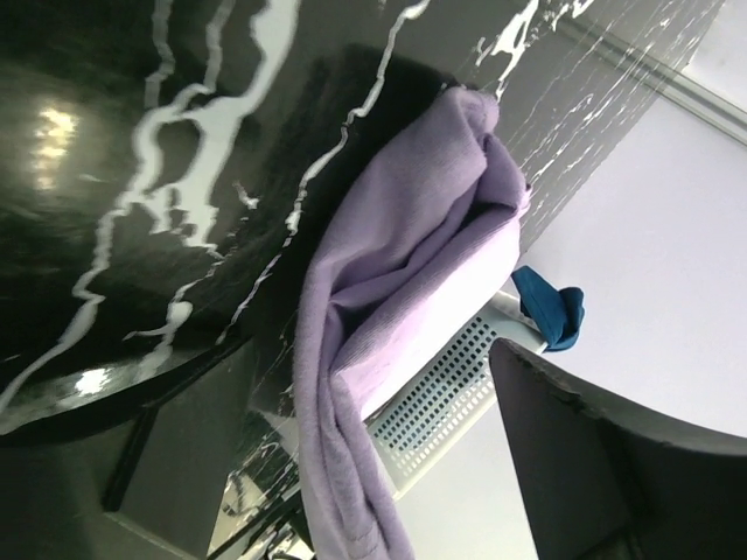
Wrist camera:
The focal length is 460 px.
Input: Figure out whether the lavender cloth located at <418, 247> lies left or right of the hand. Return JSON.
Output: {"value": "right"}
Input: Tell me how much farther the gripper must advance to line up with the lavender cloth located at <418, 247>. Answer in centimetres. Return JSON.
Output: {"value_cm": 1.6}
